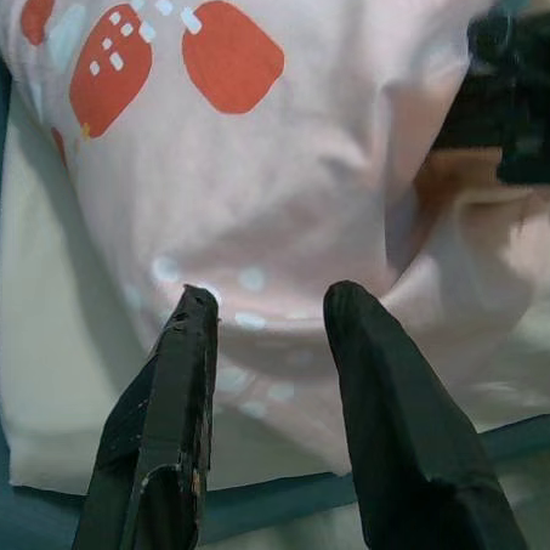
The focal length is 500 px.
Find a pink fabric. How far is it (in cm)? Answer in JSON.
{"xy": [242, 119], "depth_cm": 20.4}
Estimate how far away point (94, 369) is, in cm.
31.2
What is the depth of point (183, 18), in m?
0.230
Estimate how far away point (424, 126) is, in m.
0.177
